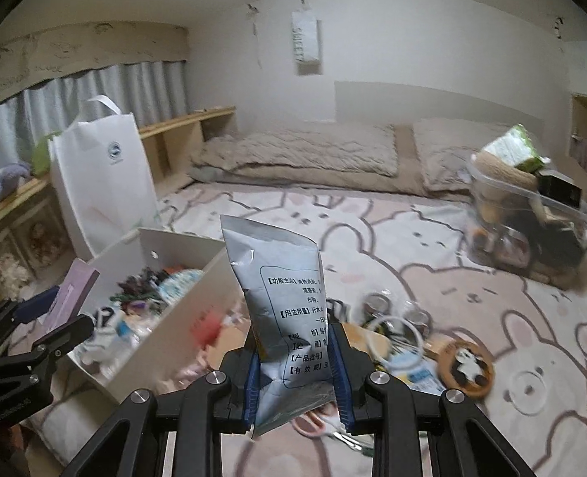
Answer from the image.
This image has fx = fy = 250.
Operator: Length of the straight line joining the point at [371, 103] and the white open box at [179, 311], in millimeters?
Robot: around 1211mm
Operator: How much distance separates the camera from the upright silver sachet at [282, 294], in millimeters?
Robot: around 94mm
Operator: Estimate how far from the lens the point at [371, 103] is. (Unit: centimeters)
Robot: around 108.2cm
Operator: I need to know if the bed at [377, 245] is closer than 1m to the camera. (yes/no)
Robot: yes
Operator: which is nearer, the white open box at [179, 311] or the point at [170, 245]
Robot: the white open box at [179, 311]
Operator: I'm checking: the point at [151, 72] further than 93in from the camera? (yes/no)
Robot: no
